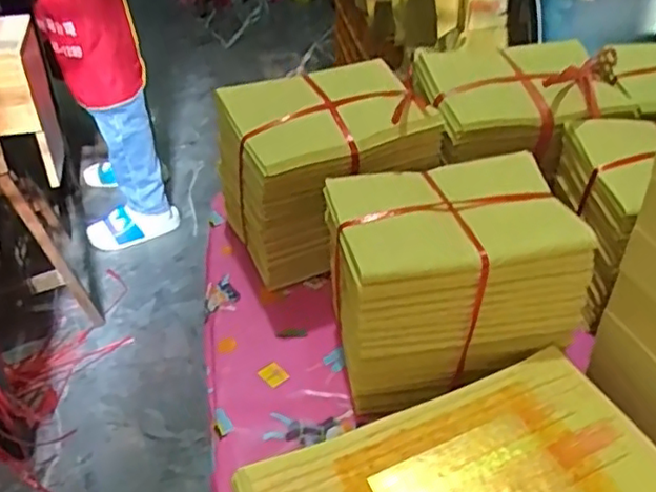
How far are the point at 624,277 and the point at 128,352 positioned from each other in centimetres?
126.9

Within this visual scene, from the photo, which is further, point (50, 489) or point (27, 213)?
point (27, 213)

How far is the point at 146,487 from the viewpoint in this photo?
1.283 m

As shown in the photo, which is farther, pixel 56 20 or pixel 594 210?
pixel 56 20

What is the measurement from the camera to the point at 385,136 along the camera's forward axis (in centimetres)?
55.1

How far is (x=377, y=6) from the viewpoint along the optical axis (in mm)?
1765

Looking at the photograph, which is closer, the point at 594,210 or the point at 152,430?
the point at 594,210

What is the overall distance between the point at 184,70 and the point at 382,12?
1054 mm

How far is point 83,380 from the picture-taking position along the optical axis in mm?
1469

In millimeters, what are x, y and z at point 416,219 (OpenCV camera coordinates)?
(63, -19, 487)

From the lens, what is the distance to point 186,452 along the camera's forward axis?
1338 mm

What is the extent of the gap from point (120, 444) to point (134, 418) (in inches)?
2.38

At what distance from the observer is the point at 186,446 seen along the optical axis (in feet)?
4.428

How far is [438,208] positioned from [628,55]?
12.35 inches

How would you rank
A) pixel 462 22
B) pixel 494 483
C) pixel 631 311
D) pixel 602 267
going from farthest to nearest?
pixel 462 22 > pixel 602 267 > pixel 631 311 > pixel 494 483

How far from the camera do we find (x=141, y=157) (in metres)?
1.665

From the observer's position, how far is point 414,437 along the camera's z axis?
432 millimetres

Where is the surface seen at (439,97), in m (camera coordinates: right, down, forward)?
(0.100, -0.132, 0.611)

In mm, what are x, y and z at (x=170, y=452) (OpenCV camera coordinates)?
(-306, 402, 1334)

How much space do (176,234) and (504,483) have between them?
59.24 inches

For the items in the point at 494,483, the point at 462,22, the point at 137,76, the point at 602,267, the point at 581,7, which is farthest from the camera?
the point at 137,76

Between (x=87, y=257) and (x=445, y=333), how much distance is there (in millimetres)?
1509

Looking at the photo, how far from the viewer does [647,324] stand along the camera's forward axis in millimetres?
455
